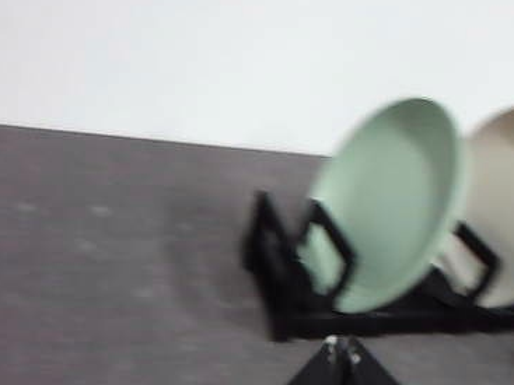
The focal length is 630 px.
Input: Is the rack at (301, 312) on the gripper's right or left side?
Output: left
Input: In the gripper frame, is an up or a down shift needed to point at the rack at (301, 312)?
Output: down
